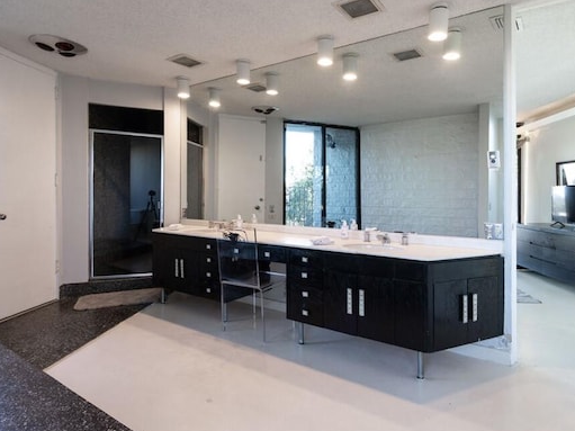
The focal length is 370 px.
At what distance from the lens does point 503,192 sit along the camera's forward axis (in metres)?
2.61

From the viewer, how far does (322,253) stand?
2793 millimetres

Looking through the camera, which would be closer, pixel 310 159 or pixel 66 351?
pixel 66 351

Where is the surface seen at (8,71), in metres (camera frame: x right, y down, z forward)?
(-2.64, -1.37, 3.70)

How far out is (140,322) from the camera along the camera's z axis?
3.66 meters

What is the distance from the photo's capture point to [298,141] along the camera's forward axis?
152 inches

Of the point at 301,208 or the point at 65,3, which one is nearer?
the point at 65,3

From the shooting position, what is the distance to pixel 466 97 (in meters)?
2.85

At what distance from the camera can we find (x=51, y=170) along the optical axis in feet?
13.8

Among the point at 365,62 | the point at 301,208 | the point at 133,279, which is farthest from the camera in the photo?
the point at 133,279

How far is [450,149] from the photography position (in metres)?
2.98

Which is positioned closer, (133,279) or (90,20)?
(90,20)

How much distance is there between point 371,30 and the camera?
9.65 feet

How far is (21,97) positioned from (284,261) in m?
3.13

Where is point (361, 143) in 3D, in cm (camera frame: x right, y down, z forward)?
(71, -69, 347)

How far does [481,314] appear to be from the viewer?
240cm

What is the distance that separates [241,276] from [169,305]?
1.27 m

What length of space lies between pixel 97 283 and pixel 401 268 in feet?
12.3

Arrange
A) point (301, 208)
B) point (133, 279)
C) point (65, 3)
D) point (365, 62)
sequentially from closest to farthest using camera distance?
point (65, 3) < point (365, 62) < point (301, 208) < point (133, 279)

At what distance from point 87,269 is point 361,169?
11.2 ft

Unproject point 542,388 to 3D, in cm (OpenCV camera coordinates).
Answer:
(161, 109, 219)

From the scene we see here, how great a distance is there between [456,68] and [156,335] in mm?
3371

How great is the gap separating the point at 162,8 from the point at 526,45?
3058mm
